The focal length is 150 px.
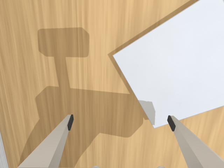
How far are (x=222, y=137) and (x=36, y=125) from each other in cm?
31.5

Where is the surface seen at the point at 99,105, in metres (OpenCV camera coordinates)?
(-0.020, 0.034, 0.234)

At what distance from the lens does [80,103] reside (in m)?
0.246

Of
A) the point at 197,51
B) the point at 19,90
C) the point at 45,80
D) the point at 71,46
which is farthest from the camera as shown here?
the point at 19,90

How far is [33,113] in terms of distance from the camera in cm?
29.1

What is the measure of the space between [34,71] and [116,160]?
0.210 m

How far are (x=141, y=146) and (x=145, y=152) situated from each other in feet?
0.041

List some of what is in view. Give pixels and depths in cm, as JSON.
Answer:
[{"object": "box", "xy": [178, 64], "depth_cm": 15.6}]

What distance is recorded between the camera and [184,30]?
0.481 ft

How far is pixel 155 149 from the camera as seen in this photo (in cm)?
22.1

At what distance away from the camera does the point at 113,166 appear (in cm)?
25.8

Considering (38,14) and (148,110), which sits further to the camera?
(38,14)

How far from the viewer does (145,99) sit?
18.0 centimetres

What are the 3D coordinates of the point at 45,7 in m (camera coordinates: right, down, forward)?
(-0.099, -0.115, 0.219)

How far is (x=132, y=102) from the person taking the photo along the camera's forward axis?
0.213 m

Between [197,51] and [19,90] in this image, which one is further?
[19,90]

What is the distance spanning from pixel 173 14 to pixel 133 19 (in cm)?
4.6

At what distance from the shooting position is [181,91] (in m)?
0.163
